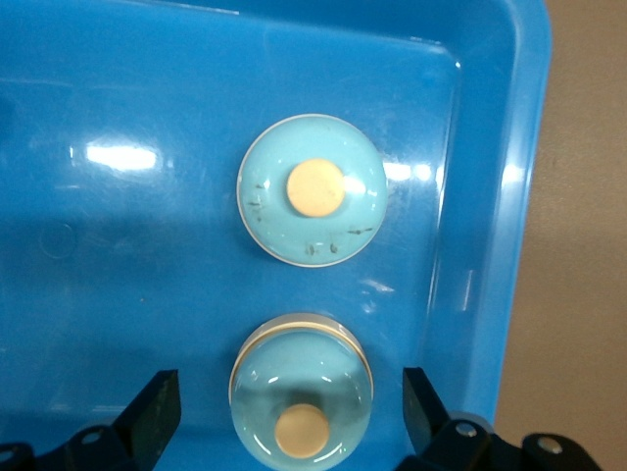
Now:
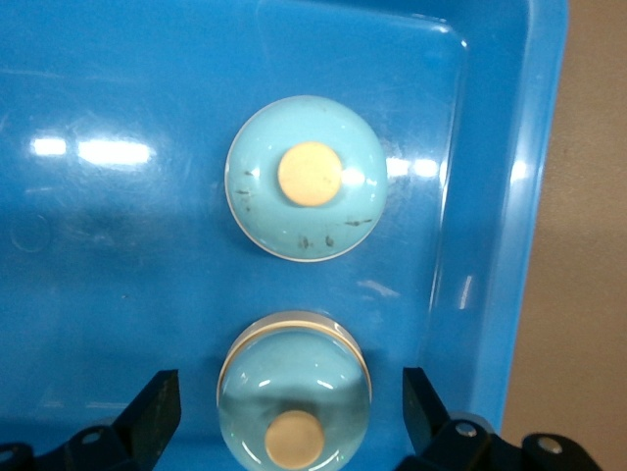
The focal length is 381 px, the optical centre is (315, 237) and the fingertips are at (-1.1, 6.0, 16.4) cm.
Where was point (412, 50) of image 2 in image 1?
[411, 70]
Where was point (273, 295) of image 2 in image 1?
[282, 298]
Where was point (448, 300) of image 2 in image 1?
[444, 303]
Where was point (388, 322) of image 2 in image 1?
[388, 323]
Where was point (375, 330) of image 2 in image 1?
[377, 330]
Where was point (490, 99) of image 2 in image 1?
[481, 116]
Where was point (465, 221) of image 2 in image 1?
[460, 229]
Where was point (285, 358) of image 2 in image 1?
[292, 357]
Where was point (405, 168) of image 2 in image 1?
[403, 179]
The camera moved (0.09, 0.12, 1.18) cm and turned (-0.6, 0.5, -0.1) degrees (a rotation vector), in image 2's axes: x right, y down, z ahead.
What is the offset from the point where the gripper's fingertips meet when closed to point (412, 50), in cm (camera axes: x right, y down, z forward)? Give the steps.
Match in image 1: (411, 70)
Lens distortion: small
Without the rotation = (411, 70) rotated by (0.6, -0.5, 0.1) degrees = (408, 66)
Disparity in y = 66 - 50 = 16 px
Pixels from centre = 66 - 237 = -171 px
Depth = (focal length × move down - pixels from centre × move ahead) / disparity = (381 × 0.12 - (-171) × 1.18) / 16 = (45.72 - (-201.78)) / 16 = 247.5 / 16 = 15.5 cm
Right of the camera = (x - centre x) × depth / focal length = (412 - 315) × 15.5 / 381 = 3.9 cm
Down from the camera = (y - centre y) × depth / focal length = (50 - 237) × 15.5 / 381 = -7.6 cm
Offset = (right, down, depth) - fingertips = (3.9, -7.6, 15.5) - (-1.1, 6.0, 16.4) = (5.0, -13.6, -0.9) cm
If I closed now, would that point be between the fingertips? no
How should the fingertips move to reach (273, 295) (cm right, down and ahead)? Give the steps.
Match in image 1: (282, 298)
Lens distortion: small
Without the rotation = (282, 298) rotated by (0.6, -0.5, 0.1) degrees = (279, 294)
Disparity in x = 279 - 273 = 6 px, too small to triangulate
Depth by eye ≈ 16.5 cm
Right of the camera = (x - centre x) × depth / focal length = (273 - 315) × 16.5 / 381 = -1.8 cm
Down from the camera = (y - centre y) × depth / focal length = (295 - 237) × 16.5 / 381 = 2.5 cm
Offset = (right, down, depth) - fingertips = (-1.8, 2.5, 16.5) - (-1.1, 6.0, 16.4) = (-0.7, -3.5, 0.1) cm
If I closed now, would that point be between the fingertips? no
